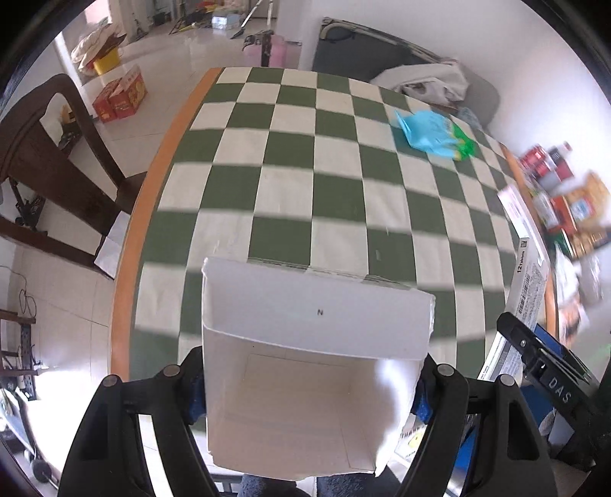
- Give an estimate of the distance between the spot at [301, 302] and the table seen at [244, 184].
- 27.6 cm.
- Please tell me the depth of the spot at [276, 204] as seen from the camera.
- 29.7 cm.
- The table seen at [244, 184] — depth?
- 29.9 cm.
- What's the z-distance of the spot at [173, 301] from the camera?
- 24.1 cm.
